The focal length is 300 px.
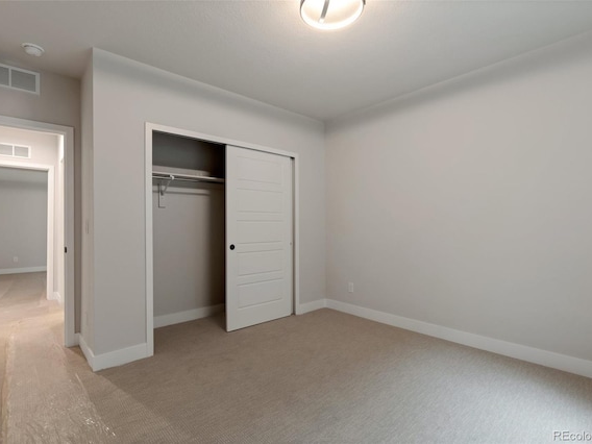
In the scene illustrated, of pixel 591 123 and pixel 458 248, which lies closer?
pixel 591 123

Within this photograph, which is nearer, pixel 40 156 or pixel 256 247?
pixel 256 247

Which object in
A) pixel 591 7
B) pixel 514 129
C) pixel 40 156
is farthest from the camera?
pixel 40 156

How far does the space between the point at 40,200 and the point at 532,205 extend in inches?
413

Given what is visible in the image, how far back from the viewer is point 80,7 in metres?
2.00

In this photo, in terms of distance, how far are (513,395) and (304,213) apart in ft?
9.21

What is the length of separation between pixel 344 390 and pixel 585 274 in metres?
2.12

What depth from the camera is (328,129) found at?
4404 millimetres

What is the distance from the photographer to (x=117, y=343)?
2.55m

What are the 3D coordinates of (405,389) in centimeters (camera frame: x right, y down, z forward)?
(80, 122, 222)

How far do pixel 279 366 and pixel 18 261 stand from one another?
8922 mm

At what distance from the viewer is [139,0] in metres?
1.96

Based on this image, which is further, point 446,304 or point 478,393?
point 446,304

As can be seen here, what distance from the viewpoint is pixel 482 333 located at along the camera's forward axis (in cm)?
298

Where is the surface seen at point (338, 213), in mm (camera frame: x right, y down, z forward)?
(587, -126, 4268)

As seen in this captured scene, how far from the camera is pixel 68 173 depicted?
297 cm

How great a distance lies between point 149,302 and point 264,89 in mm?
2494

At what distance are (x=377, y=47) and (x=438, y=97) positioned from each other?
111cm

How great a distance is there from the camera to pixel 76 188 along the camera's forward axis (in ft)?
9.79

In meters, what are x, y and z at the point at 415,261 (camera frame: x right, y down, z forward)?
(1.35, 0.44, 3.46)

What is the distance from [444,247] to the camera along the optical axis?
3.24 meters

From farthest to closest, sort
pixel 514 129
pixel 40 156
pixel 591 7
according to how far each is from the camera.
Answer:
pixel 40 156, pixel 514 129, pixel 591 7

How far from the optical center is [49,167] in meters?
4.52
